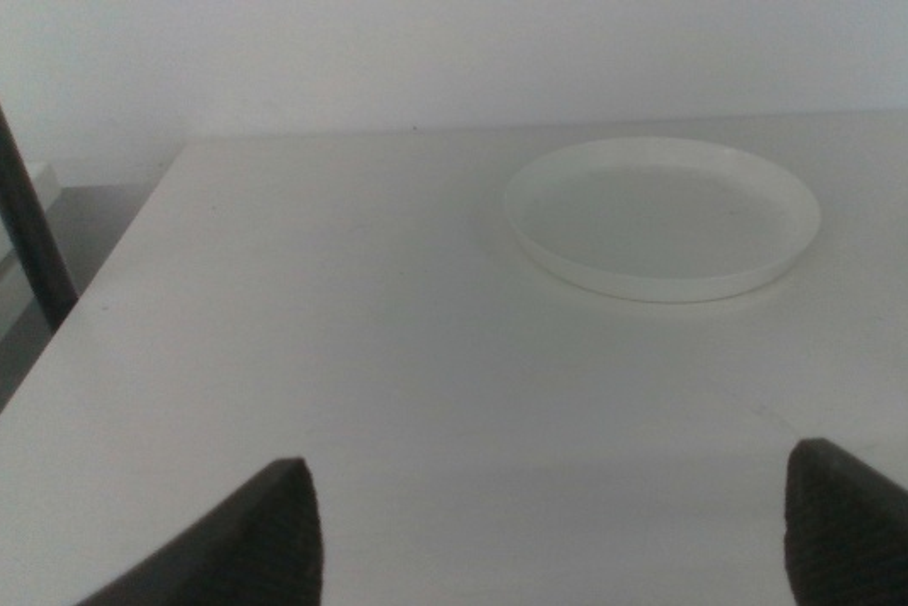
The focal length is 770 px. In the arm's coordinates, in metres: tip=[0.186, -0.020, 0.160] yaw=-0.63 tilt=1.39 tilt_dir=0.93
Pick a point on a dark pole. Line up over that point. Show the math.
Dark pole: at (11, 181)
Where the gripper would land: below the picture
Error right in the picture ≈ -0.252 m
Error up in the picture ≈ 0.266 m
Picture right, in the arm's axes = (cos(yaw), sin(yaw)) = (cos(-0.63), sin(-0.63)) = (0.808, -0.589)
Picture up, in the arm's axes = (-sin(yaw), cos(yaw)) = (0.589, 0.808)
Move = error right × picture right + error up × picture up = -0.252 × (0.808, -0.589) + 0.266 × (0.589, 0.808) = (-0.047, 0.363) m
Target = tip + move = (0.186, -0.020) + (-0.047, 0.363) = (0.139, 0.343) m
Distance to move = √((-0.047)² + 0.363²) = 0.366 m
Already lined up (within 0.02 m)? 0.366 ≥ 0.02, so no
